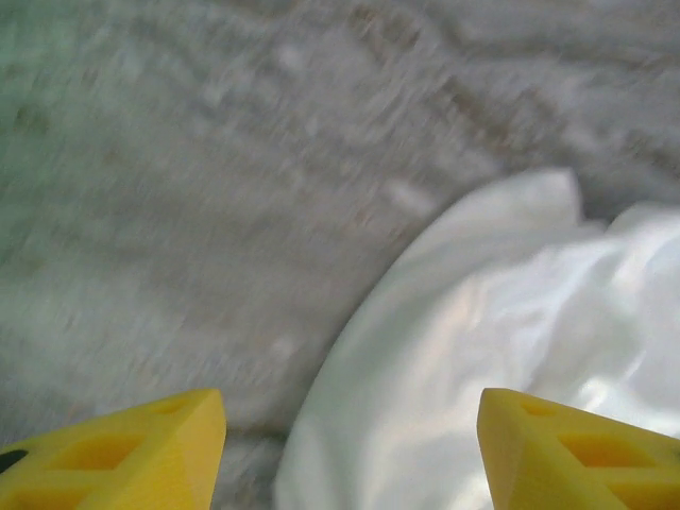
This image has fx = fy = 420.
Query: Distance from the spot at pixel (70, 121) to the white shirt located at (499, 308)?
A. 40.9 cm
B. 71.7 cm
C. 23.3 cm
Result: C
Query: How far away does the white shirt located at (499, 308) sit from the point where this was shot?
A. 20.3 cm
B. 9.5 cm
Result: A
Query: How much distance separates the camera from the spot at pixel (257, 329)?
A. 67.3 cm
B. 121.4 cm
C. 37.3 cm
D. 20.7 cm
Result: D
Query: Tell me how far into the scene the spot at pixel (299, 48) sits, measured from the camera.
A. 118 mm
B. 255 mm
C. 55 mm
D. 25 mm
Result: B
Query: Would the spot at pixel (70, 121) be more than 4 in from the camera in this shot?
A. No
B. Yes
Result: B
